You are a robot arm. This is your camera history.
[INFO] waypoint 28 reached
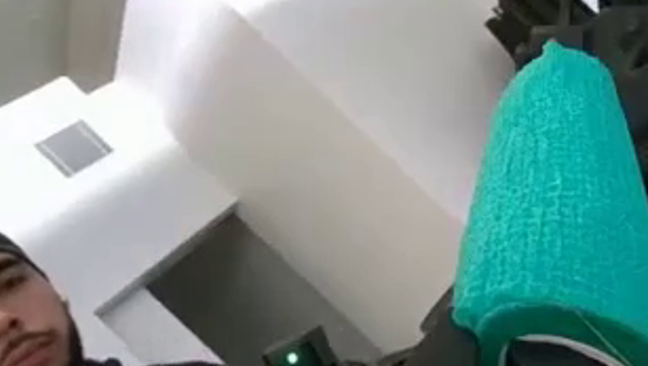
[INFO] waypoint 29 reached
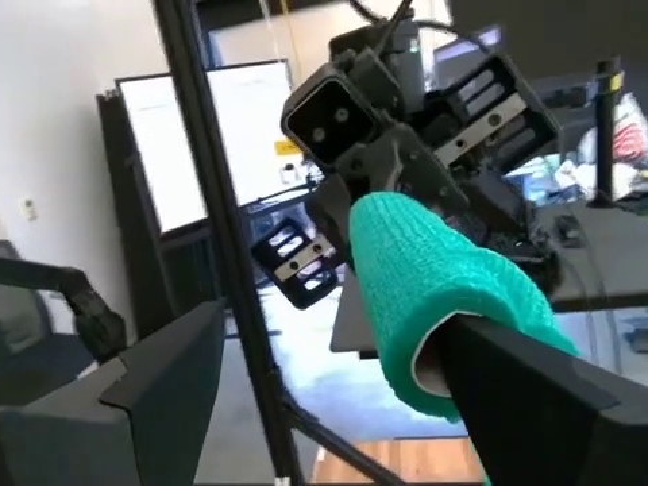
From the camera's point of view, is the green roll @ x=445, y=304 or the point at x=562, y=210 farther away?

the point at x=562, y=210

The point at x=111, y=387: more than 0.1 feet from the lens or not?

yes

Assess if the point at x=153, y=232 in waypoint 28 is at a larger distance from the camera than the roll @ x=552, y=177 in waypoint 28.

yes

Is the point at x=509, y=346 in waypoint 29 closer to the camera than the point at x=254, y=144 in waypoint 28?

yes

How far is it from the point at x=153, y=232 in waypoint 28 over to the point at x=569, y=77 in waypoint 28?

11.7 feet

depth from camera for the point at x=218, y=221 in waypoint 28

12.3 feet

